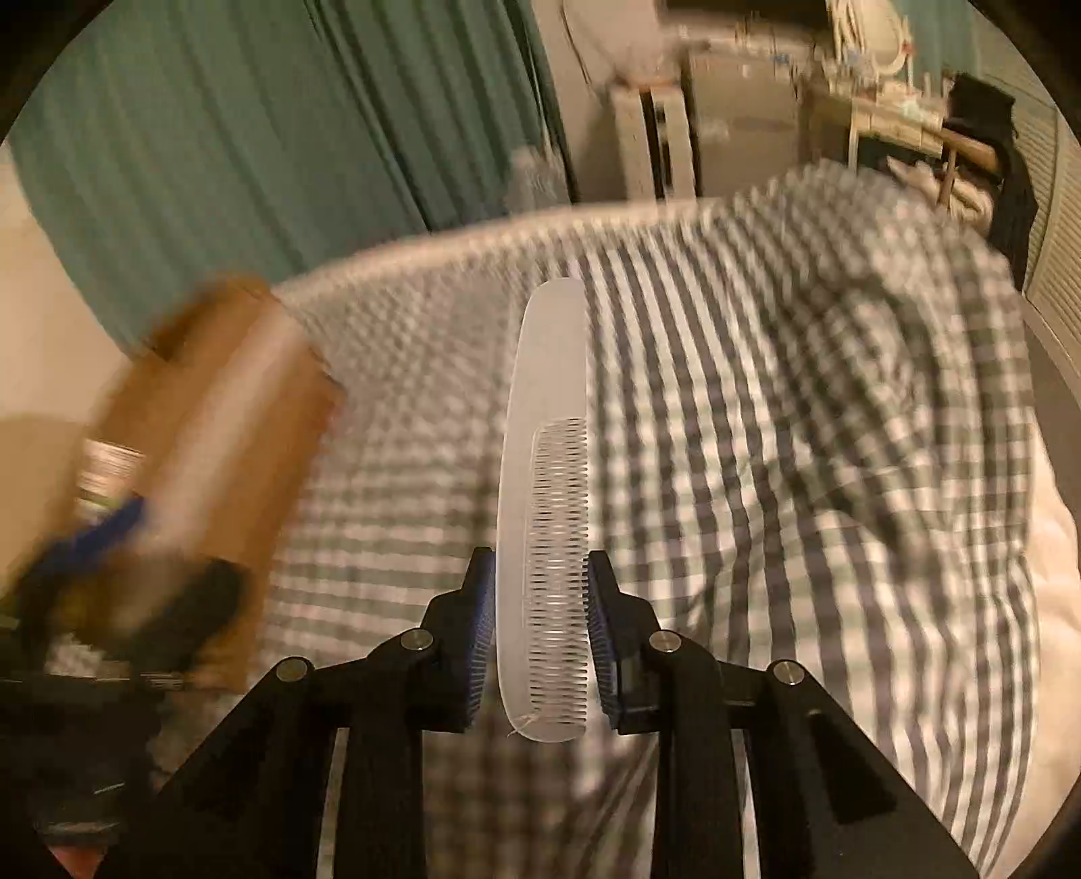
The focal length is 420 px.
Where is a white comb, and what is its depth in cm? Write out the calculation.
Pixel: (547, 473)
Endpoints: (498, 510), (586, 510)
Span in the image = 586 - 498 = 88 px
True span: about 2.6 cm
Distance = focal length * true span / span in the image = 420 * 2.6 / 88 = 12.4 cm
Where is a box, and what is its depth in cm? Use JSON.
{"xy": [223, 433], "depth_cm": 19.9}
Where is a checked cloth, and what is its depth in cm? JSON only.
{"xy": [776, 440], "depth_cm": 19.5}
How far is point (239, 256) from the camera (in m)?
0.968
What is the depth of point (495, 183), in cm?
165.0
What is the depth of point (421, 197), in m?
1.532
